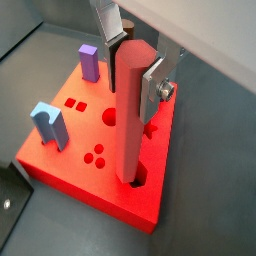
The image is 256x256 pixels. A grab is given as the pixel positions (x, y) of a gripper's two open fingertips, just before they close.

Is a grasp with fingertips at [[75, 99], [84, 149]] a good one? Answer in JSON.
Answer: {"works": false, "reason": "misses"}

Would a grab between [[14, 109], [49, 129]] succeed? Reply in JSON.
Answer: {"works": false, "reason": "finger_hits_object"}

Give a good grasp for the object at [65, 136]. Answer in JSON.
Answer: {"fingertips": [[54, 105], [58, 158]]}

